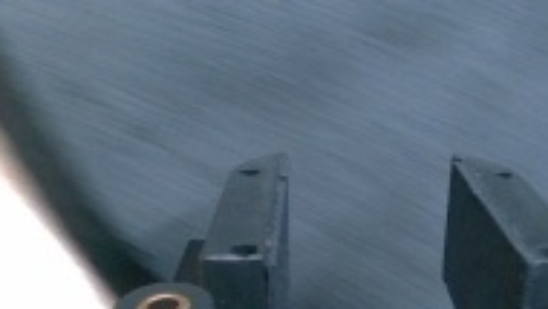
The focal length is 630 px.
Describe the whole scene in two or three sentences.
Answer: Two dark gripper jaws, set apart with nothing between them, reach up from the bottom of the view. Behind them is a streaky blue-grey surface that fills most of the frame. A dark curved band runs down the left side, with a bright white area in the lower-left corner.
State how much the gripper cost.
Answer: Can't tell from the photo.
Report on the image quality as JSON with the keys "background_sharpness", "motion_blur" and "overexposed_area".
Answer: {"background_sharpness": "blurry", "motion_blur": true, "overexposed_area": "lower-left corner"}
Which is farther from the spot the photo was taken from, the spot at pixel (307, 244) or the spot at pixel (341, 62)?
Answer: spot at pixel (341, 62)
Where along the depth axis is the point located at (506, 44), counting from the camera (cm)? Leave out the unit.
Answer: 20.2
